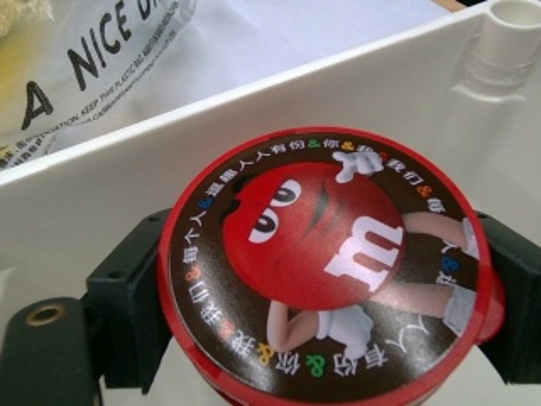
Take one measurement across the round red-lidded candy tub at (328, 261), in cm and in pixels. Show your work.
Physical span ≈ 5.8 cm
Edges: (159, 265), (489, 265)
Apparent span = 489 - 159 = 330 px
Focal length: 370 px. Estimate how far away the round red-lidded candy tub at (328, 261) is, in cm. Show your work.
Depth = focal length · physical span / apparent span = 370 · 5.8 / 330 = 6.5 cm
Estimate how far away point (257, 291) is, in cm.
6.2
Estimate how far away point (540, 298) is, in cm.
6.4
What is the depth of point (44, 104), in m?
0.129
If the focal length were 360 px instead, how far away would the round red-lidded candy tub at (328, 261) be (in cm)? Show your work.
Depth = focal length · physical span / apparent span = 360 · 5.8 / 330 = 6.3 cm
